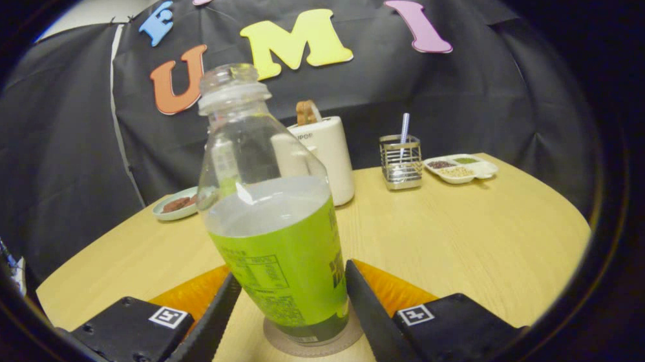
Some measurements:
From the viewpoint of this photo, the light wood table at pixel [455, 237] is 21 centimetres away.
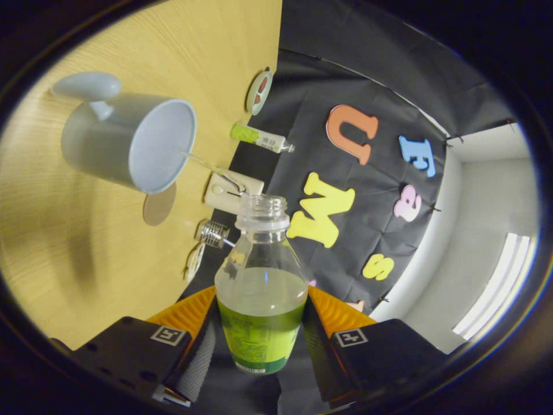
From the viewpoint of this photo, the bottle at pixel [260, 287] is 10 centimetres away.
